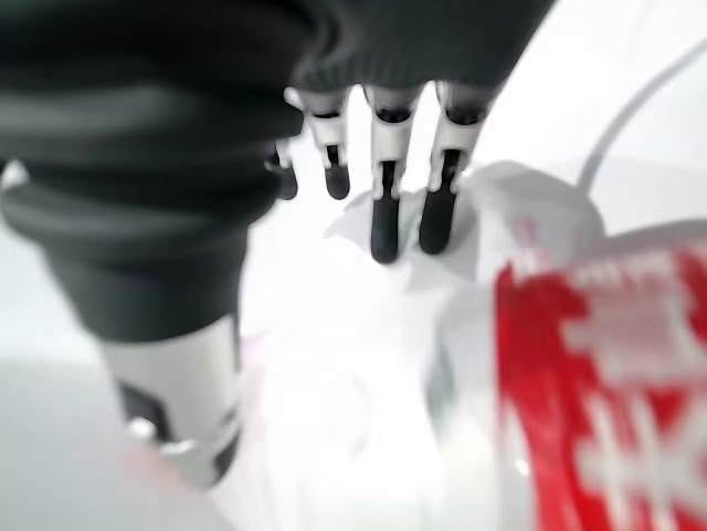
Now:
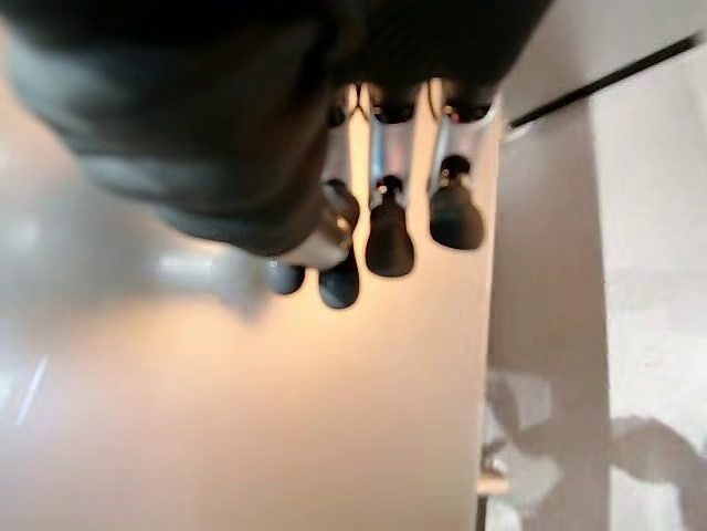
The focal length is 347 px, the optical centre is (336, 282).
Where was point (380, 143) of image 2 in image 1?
moved
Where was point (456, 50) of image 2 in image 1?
on the gripper
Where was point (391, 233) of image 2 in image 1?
moved
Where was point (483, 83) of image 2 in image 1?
on the gripper
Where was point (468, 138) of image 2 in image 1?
moved
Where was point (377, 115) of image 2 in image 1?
on the gripper
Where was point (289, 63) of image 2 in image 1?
on the gripper
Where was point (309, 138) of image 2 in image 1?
on the gripper
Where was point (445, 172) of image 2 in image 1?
on the gripper
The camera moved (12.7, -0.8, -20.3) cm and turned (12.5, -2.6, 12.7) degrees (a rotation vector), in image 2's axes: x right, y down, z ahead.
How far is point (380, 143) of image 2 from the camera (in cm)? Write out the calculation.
Same point in image 1: it moved, so can't triangulate
Depth by eye: about 13.4 cm
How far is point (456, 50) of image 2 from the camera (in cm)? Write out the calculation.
Same point in image 1: it moves with the camera, so can't triangulate
Depth by eye: about 6.5 cm
